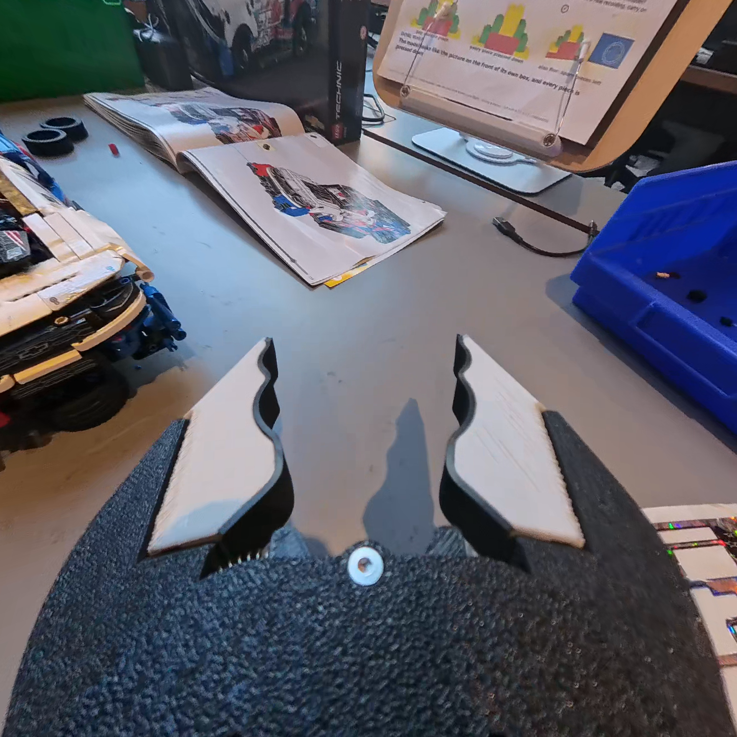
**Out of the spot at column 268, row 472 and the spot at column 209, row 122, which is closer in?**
The spot at column 268, row 472.

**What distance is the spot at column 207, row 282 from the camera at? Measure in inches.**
About 10.3 in.

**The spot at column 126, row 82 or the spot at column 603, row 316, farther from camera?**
I'd go with the spot at column 126, row 82.

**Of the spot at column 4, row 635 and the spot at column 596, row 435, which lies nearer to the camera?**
The closer one is the spot at column 4, row 635.

